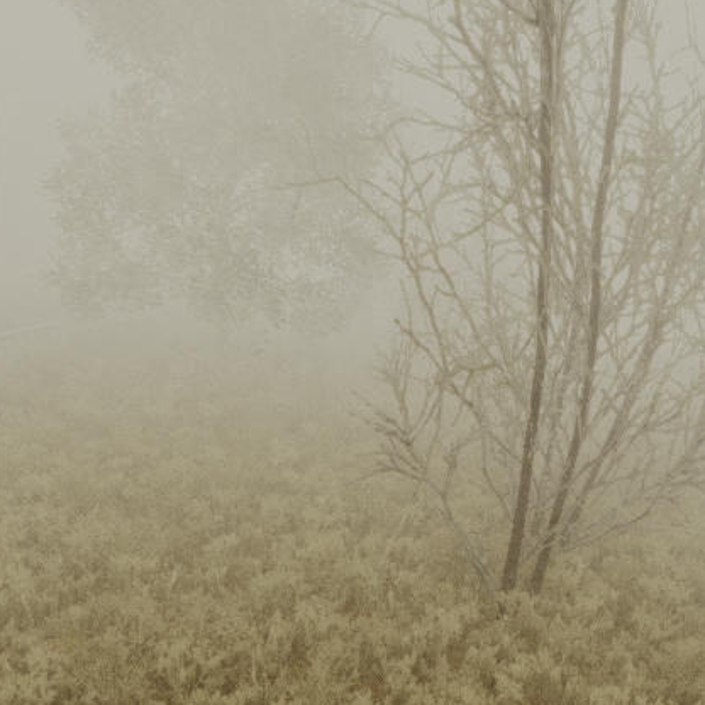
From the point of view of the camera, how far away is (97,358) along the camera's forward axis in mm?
15475

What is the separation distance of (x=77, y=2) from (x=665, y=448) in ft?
65.0

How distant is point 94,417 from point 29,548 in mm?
5002

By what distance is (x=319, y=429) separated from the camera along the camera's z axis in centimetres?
1147

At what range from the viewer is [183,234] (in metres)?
17.2

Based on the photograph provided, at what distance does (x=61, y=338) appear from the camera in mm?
19499

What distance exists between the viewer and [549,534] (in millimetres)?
6050

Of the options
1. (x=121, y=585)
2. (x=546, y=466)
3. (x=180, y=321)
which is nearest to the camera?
(x=121, y=585)

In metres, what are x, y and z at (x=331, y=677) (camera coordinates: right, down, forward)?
(-0.18, 2.85, 4.56)

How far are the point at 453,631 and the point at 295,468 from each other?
528 cm

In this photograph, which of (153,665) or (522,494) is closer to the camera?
(153,665)

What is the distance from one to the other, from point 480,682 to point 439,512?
13.3 feet

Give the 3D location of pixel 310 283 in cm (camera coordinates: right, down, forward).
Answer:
(-135, -231, 1974)

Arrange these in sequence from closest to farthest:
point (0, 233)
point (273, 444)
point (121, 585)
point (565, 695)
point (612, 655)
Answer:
point (565, 695) → point (612, 655) → point (121, 585) → point (273, 444) → point (0, 233)

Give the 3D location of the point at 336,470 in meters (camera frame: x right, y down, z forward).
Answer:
(-0.25, 2.19, 9.82)

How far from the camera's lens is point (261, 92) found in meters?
17.6

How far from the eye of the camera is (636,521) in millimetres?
5912

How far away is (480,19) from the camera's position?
5876mm

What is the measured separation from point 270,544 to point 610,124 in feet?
21.7

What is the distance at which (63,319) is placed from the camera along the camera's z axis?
74.2ft

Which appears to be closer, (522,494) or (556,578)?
(522,494)

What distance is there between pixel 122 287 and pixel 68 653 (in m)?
14.7

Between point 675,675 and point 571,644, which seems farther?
point 571,644
